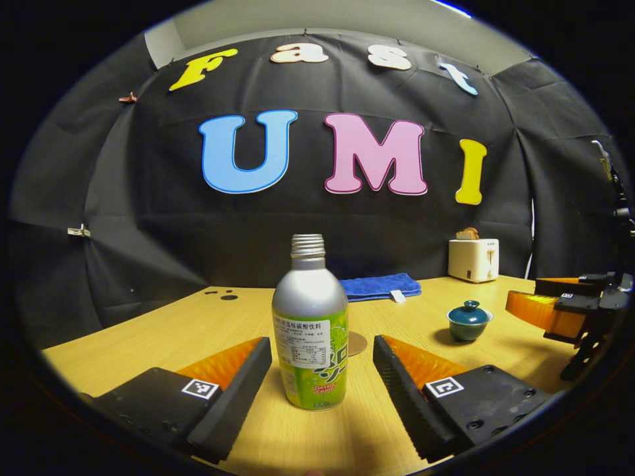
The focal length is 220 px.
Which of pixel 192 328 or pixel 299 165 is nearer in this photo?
pixel 192 328

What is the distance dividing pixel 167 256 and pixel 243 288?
0.296 meters

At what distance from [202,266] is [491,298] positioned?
0.882m

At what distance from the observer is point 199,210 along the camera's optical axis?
22.69 inches

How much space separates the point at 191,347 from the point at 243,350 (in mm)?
254

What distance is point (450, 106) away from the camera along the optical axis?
20.85 inches

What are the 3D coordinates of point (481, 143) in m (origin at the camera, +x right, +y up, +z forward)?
(0.659, 0.440, 0.575)

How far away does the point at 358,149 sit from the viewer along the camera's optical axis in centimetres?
56.5

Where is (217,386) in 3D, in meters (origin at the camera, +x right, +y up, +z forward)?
(-0.046, -0.077, 0.066)

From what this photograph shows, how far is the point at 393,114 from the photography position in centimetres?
54.7

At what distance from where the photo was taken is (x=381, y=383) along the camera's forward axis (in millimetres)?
187

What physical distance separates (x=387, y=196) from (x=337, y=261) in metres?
0.277

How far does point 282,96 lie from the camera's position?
0.509m

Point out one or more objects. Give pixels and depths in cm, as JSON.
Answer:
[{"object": "round brown coaster", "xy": [356, 343], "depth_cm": 29.7}, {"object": "teacup", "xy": [469, 321], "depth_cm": 22.9}, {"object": "green label", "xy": [309, 330], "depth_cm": 13.5}]

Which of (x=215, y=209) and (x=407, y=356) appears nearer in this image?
(x=407, y=356)

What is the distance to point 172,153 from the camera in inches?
20.32

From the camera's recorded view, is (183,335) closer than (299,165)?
Yes

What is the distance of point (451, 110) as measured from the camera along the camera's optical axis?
0.534 m
